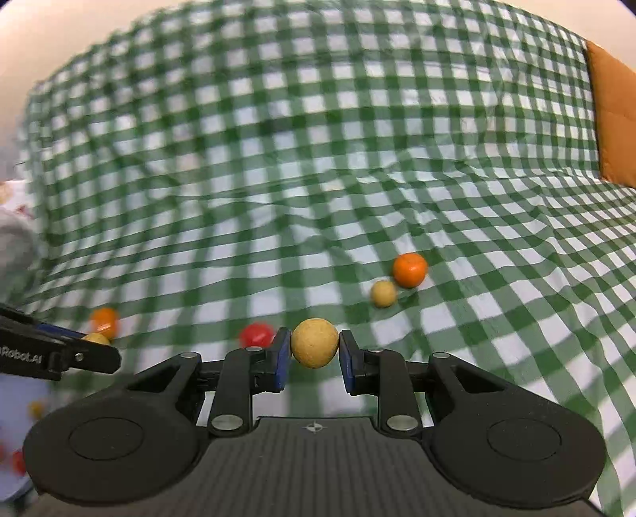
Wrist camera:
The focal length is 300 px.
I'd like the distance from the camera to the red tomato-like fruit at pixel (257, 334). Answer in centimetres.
approx. 24.9 centimetres
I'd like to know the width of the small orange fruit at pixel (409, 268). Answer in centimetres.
approx. 3.9 centimetres
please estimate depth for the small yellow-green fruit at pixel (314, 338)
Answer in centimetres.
approx. 13.2 centimetres
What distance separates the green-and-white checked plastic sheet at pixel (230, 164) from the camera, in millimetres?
approx. 493 millimetres
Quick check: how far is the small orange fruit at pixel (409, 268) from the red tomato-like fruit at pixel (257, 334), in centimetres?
approx. 16.5 centimetres
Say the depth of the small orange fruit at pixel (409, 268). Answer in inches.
approx. 11.7 inches
